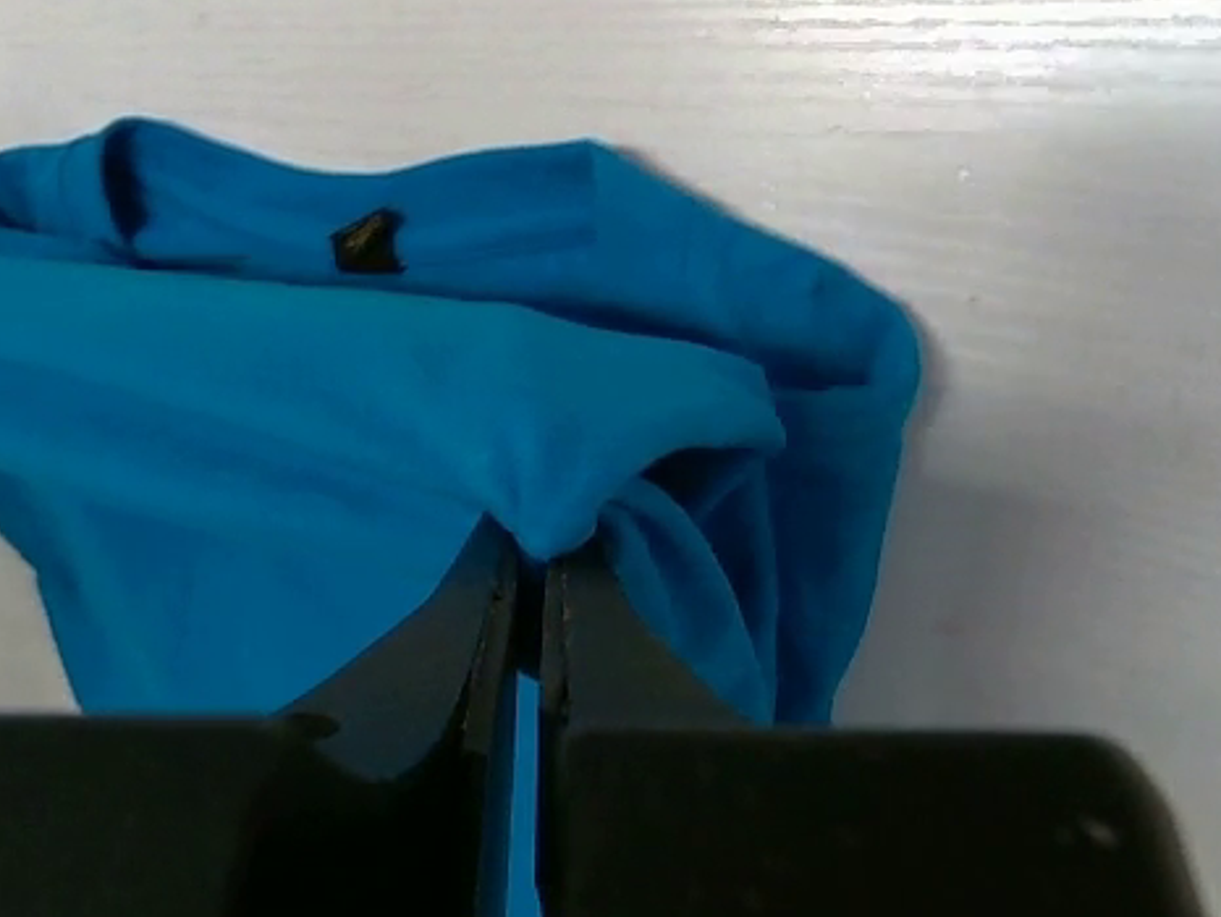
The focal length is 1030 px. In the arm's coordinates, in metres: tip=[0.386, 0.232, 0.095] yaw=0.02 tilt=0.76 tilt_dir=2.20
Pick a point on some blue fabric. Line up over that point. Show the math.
Blue fabric: pixel (239, 446)
Going straight down, the gripper lands at: (737, 407)
Gap right in the image ~ -0.059 m
Gap up in the image ~ 0.005 m, after correcting for the viewing angle (in raw pixels, the point is below the landing spot)
Image right, in the arm's axes = (cos(yaw), sin(yaw)) = (cos(0.02), sin(0.02)) = (1.000, 0.020)
Image up, in the arm's axes = (-sin(yaw), cos(yaw)) = (-0.020, 1.000)
Move = gap right * image right + gap up * image up = -0.059 * (1.000, 0.020) + 0.005 * (-0.020, 1.000) = (-0.059, 0.004) m
New position = tip + move = (0.386, 0.232) + (-0.059, 0.004) = (0.327, 0.236) m
Distance to move = sqrt((-0.059)**2 + 0.004**2) = 0.059 m
Lined up to begin with (within 0.02 m)? 0.059 >= 0.02, so no
